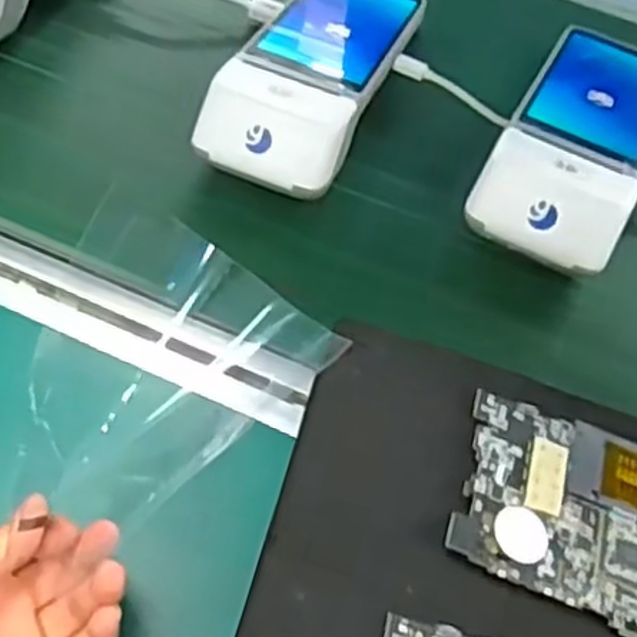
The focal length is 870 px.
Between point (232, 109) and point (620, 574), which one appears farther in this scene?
point (232, 109)

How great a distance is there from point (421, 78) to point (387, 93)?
2.9 centimetres

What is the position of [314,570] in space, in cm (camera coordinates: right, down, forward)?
(-0.2, 9.0, 31.0)

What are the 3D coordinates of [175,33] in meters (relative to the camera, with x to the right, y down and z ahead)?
(-0.103, -0.205, 0.623)

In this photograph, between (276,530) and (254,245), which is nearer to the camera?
(276,530)

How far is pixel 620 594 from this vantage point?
1.052ft

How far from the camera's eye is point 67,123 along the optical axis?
1.887ft

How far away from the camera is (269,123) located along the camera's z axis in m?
0.479

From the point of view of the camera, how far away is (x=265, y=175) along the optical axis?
1.579ft

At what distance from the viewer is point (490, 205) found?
0.490m

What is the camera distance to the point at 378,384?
1.140 feet

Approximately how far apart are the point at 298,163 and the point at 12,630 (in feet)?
0.905

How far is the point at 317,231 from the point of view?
520 mm

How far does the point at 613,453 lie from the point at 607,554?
0.042m

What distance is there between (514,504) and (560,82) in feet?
1.104

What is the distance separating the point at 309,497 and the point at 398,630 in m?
0.058

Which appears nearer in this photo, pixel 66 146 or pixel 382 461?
pixel 382 461

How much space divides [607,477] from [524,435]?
0.035 m

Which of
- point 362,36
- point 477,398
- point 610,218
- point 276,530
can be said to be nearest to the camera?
point 276,530

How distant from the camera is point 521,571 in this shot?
12.43 inches

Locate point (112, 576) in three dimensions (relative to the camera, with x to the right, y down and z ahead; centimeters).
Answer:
(-7.6, 9.5, 31.6)

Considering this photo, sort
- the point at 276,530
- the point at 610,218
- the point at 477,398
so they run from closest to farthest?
the point at 276,530 → the point at 477,398 → the point at 610,218

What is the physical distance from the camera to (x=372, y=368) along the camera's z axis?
35.0 centimetres
